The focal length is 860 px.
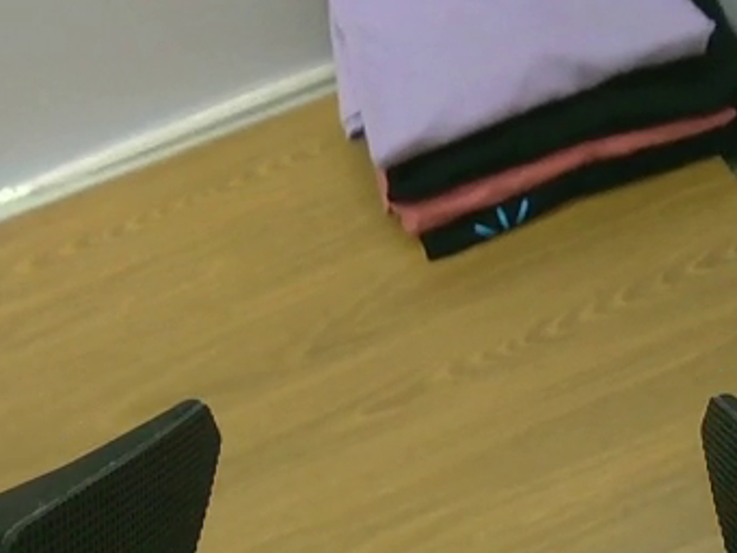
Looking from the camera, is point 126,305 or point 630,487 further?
point 126,305

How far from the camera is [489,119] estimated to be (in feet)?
1.744

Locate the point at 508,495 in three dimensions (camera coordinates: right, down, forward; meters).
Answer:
(0.077, 0.120, 0.460)

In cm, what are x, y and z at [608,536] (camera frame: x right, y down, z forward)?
(12.5, 13.6, 43.0)

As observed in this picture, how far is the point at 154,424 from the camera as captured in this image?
0.448 ft

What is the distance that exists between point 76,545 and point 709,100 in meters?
0.499

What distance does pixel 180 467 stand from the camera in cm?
13.8

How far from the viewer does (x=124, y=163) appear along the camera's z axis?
0.724m

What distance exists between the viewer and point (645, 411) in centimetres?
46.5

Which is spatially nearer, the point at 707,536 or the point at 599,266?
the point at 707,536

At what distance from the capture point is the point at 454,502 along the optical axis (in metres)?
0.467

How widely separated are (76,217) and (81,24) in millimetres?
144

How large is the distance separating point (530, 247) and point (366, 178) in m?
0.144

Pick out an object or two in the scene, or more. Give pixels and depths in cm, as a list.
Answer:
- black shirts (582, 113): 52.5 cm

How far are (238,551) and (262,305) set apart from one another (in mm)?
171

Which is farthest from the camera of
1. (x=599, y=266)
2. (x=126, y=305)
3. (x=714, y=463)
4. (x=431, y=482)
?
(x=126, y=305)

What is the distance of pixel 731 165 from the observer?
556 millimetres

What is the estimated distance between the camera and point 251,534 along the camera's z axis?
1.613 feet
